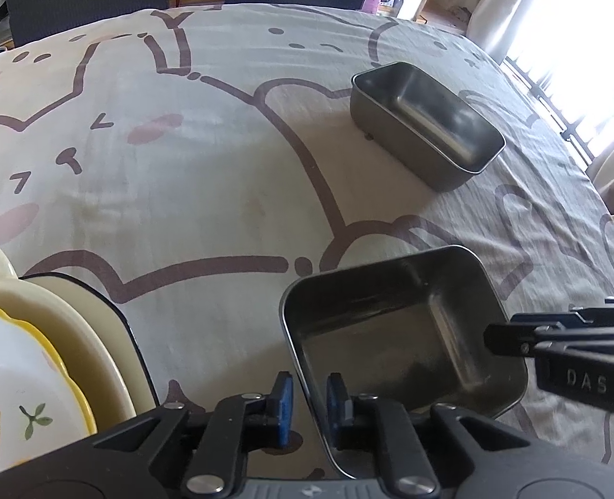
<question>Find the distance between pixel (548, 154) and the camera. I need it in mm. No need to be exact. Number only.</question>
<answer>414</answer>
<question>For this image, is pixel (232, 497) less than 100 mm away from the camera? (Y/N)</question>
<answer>Y.</answer>
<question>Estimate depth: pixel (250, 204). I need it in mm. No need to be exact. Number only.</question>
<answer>255</answer>
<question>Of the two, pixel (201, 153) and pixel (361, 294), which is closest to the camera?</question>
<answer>pixel (361, 294)</answer>
